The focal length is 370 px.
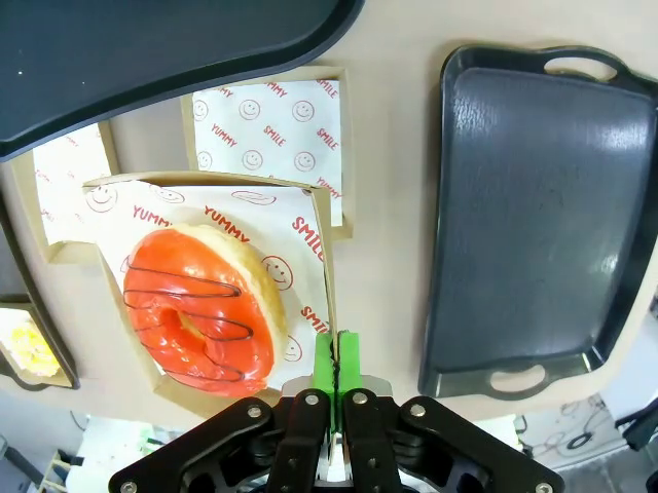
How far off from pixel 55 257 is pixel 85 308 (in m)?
0.086

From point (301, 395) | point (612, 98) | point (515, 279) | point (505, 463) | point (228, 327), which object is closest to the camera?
point (505, 463)

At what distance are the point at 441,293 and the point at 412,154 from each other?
0.489 ft

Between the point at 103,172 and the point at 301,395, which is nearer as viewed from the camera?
the point at 301,395

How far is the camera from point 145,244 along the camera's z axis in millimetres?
138

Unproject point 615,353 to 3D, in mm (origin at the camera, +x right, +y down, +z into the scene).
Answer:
(436, 153, 449)

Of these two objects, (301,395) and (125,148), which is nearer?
(301,395)

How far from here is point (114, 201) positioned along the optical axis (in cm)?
13.5

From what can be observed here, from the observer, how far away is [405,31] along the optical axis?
0.837 feet

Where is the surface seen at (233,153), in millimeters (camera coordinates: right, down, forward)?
(-85, -86, 300)

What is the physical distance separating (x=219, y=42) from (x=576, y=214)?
367 mm

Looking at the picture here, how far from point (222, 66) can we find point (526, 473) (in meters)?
0.297

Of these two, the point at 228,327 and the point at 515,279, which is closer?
the point at 228,327

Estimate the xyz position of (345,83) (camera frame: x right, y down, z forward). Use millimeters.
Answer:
(9, -134, 270)

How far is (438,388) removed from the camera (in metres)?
0.427

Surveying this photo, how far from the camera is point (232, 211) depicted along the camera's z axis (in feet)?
0.438

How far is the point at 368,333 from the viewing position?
1.329 ft

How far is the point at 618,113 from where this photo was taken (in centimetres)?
27.5

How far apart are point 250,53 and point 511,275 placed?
0.325 metres

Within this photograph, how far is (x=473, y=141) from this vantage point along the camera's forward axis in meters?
0.297

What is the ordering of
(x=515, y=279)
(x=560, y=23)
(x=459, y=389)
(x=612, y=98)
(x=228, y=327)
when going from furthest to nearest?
(x=459, y=389)
(x=515, y=279)
(x=612, y=98)
(x=560, y=23)
(x=228, y=327)

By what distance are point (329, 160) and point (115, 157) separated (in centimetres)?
20.2

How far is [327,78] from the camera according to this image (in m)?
0.268
